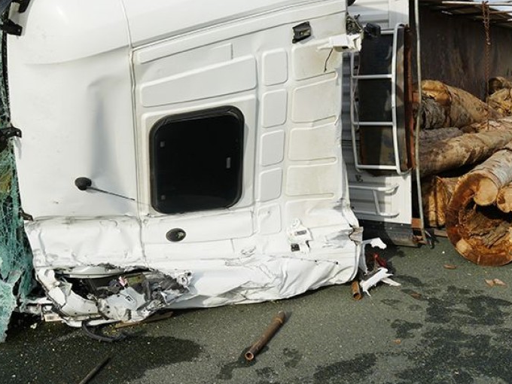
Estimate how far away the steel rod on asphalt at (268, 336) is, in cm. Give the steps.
Opposite edges: (286, 312), (245, 361)
True size ≈ 35.9 cm
Size in pixels = √((286 − 245)² + (361 − 312)²) = 64 px
Focal length ≈ 640 px
Depth = focal length × true size / size in pixels = 640 × 35.9 / 64 = 359.0 cm
